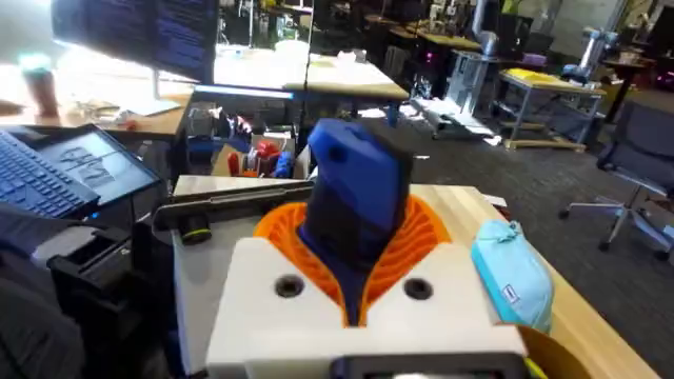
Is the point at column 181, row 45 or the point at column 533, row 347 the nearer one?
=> point at column 533, row 347
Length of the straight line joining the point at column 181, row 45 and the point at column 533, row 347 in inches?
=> 54.1
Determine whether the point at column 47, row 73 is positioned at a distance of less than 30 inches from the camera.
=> nope
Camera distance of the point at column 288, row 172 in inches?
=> 43.8
